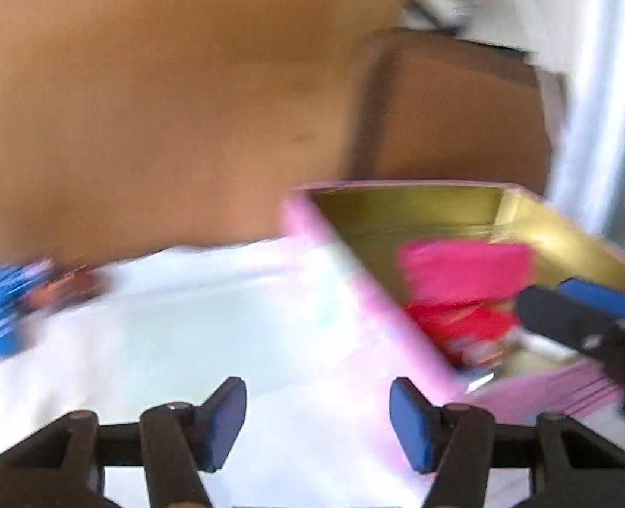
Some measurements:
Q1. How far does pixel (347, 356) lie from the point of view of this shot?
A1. approx. 309 millimeters

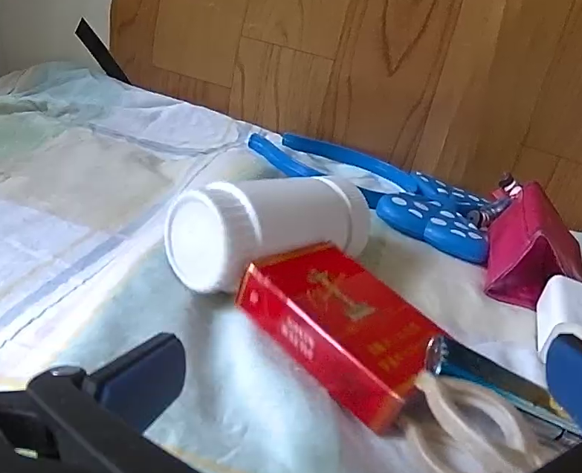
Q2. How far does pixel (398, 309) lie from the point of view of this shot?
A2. approx. 243 millimeters

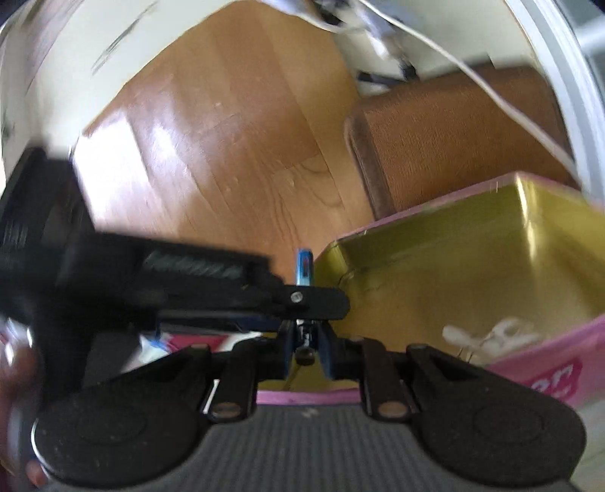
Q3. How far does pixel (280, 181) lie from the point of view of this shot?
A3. approx. 430 millimeters

